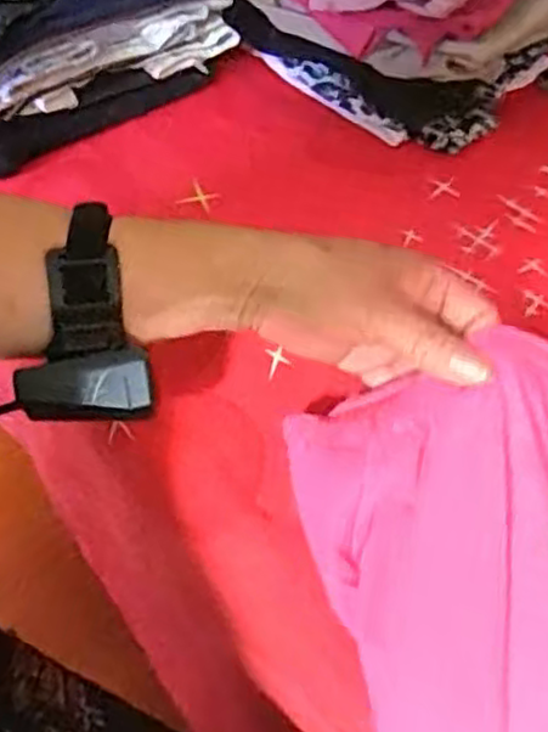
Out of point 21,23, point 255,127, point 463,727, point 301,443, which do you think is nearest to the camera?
point 463,727

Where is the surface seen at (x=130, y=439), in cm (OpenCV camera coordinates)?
(-8.3, 4.0, 47.6)

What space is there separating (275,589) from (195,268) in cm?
16.0

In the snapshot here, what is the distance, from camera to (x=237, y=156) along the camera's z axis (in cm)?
64.7

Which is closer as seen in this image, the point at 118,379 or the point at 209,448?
the point at 118,379

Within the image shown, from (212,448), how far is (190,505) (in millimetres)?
32

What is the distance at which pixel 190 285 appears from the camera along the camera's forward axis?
16.35 inches

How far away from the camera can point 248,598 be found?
448 mm

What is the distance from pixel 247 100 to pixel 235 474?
0.346m

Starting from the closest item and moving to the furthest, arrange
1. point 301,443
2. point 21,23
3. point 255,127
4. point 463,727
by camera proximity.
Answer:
point 463,727 → point 301,443 → point 21,23 → point 255,127

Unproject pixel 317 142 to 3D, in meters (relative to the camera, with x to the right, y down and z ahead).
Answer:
(0.036, -0.181, 0.653)

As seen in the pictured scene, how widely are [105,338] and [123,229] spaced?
0.058 metres

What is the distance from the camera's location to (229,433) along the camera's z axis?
47.5 cm

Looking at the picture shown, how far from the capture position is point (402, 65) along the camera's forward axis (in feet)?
1.950

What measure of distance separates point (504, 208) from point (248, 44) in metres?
0.247

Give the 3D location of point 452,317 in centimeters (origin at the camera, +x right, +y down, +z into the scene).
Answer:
(8.4, -2.6, 41.6)

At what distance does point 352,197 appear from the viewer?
0.625m

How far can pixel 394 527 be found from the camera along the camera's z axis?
1.351 ft

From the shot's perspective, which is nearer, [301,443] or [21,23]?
[301,443]

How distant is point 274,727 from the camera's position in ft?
1.837

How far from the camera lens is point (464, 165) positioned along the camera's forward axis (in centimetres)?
63.8

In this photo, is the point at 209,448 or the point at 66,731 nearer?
the point at 66,731

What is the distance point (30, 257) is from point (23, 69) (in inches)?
8.39
